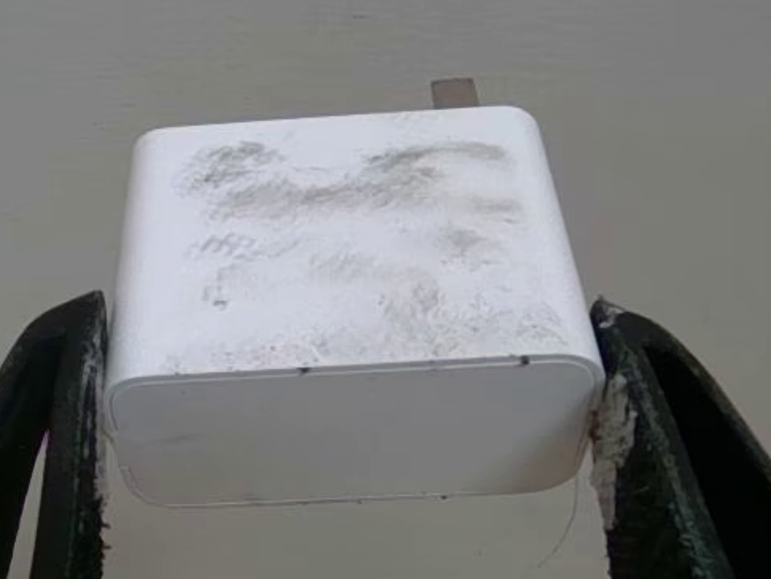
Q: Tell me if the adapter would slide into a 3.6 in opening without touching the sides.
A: yep
